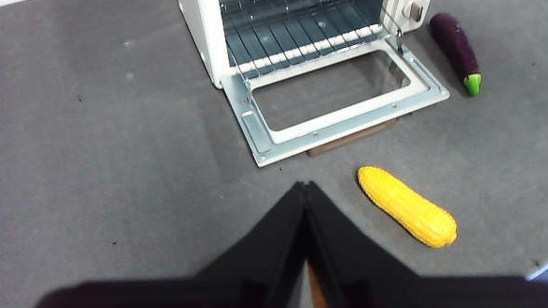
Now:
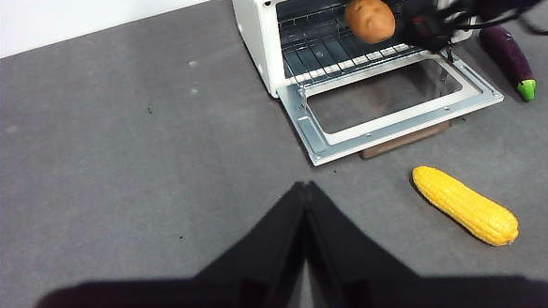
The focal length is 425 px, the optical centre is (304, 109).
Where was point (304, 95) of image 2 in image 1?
[249, 87]
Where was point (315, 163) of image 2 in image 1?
[260, 164]
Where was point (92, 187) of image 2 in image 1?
[14, 186]
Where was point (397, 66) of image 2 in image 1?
[346, 57]
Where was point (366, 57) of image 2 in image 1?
[314, 46]
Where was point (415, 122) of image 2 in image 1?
[362, 120]
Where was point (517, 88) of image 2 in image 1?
[463, 82]
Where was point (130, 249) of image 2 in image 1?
[59, 256]
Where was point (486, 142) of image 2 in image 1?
[431, 138]
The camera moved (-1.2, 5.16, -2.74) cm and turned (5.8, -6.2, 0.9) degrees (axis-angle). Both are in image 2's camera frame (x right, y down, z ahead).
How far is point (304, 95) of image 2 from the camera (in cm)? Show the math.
Match in image 1: (249, 87)
Lens distortion: small
Corrected for the turn = (249, 87) rotated by (-5.8, 6.2, -0.9) degrees = (295, 131)
Disparity in y = 131 - 95 = 36 px
Pixels from centre = 131 - 109 = 22 px
Depth = (focal length * move down - pixels from centre * move ahead) / disparity = (425 * 5.16 - 22 * (-2.74)) / 36 = (2193 - (-60.28)) / 36 = 2253.28 / 36 = 62.6 cm
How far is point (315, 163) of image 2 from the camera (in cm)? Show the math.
Match in image 1: (260, 164)
Lens distortion: small
Corrected for the turn = (260, 164) rotated by (-5.8, 6.2, -0.9) degrees = (307, 208)
Disparity in y = 208 - 163 = 45 px
Pixels from centre = 208 - 109 = 99 px
Depth = (focal length * move down - pixels from centre * move ahead) / disparity = (425 * 5.16 - 99 * (-2.74)) / 45 = (2193 - (-271.26)) / 45 = 2464.26 / 45 = 54.8 cm
